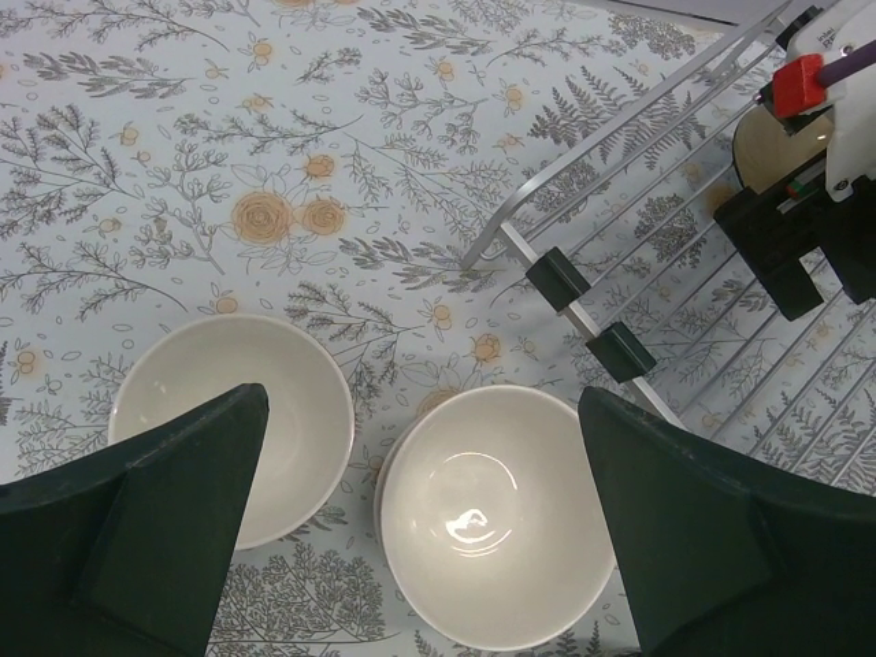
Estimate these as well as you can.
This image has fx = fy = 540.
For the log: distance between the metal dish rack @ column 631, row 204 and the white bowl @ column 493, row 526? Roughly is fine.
263 mm
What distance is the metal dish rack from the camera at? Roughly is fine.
409 mm
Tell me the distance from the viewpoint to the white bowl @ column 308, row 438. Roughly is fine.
321 mm
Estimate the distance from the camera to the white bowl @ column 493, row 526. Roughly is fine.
298 mm
